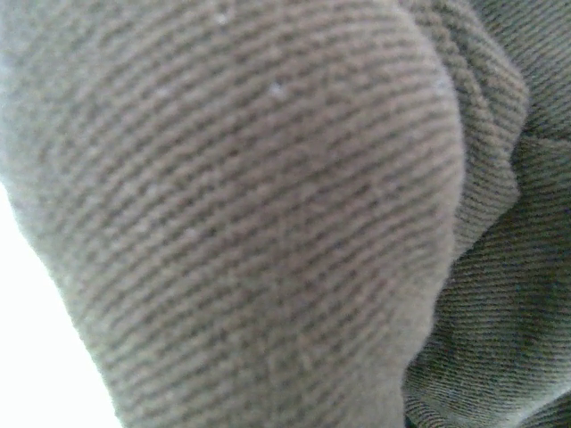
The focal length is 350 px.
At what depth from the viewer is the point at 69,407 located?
0.115 meters

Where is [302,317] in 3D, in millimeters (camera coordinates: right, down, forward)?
(2, 14, 47)

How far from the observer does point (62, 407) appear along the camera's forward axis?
11.6cm

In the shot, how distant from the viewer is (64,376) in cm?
10.9

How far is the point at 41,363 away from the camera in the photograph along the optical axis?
0.353ft

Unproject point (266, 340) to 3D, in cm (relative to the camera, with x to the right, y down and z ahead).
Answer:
(-0.2, 1.6, 4.6)

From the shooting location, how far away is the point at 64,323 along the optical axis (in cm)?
9.9

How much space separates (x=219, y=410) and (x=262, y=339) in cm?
1.1

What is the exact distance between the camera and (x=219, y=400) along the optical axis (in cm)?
4.5

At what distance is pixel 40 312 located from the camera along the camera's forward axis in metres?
0.098

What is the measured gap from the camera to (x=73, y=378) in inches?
4.30

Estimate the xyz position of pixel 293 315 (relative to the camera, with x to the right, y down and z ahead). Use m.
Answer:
(0.001, 0.013, 0.047)

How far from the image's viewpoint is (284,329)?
4.7 centimetres
